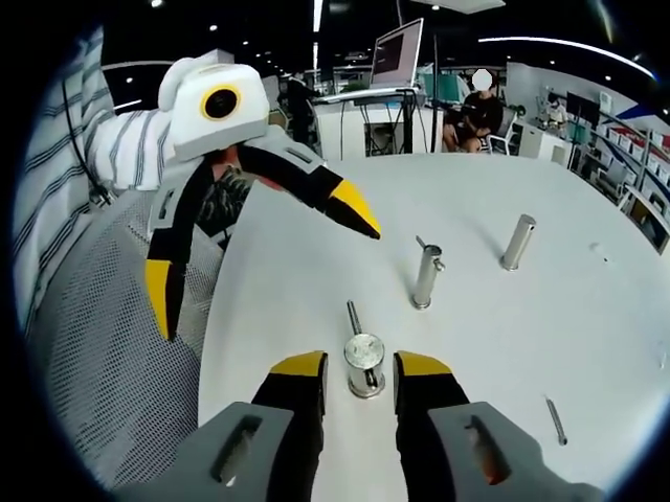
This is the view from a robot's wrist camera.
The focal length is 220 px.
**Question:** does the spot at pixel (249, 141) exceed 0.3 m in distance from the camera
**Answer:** No

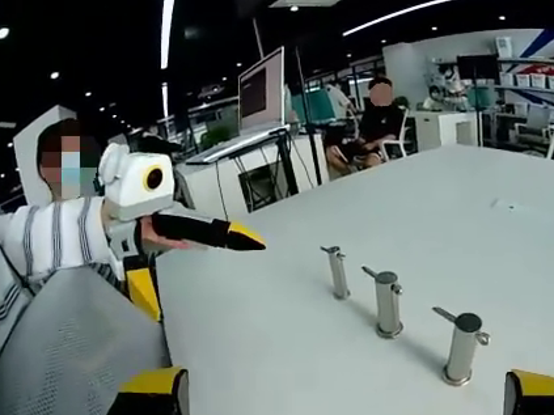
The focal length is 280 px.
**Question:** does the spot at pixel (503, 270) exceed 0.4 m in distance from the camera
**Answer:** No

